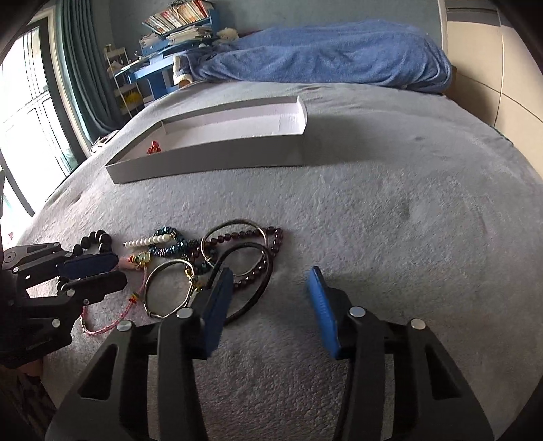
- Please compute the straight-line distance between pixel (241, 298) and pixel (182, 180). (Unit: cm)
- 16.8 centimeters.
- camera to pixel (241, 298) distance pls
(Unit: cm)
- 12.2 centimeters.
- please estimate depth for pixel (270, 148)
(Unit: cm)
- 20.6 centimeters.
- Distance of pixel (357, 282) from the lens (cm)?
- 11.8 centimeters.
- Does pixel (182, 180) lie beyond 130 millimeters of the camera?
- Yes.
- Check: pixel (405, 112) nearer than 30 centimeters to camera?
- No.
